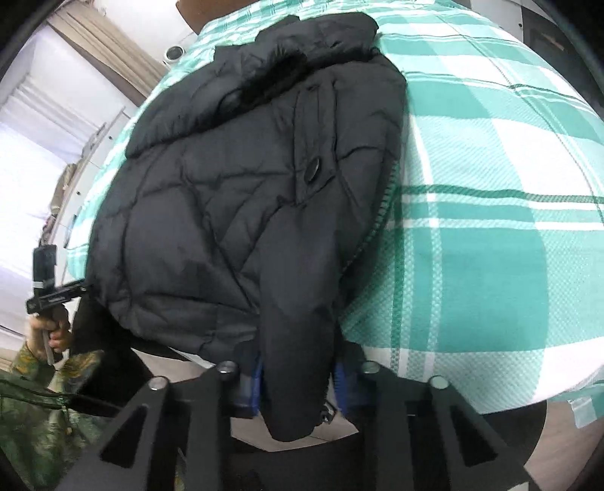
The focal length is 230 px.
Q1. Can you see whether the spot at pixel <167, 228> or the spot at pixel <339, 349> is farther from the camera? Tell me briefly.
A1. The more distant is the spot at pixel <167, 228>.

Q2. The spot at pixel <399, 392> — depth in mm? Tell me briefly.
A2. Estimated at 62 mm.

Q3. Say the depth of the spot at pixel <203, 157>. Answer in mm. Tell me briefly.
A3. The camera is 167 mm from the spot at pixel <203, 157>.

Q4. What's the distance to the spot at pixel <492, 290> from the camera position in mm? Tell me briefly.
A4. Looks like 99 mm.

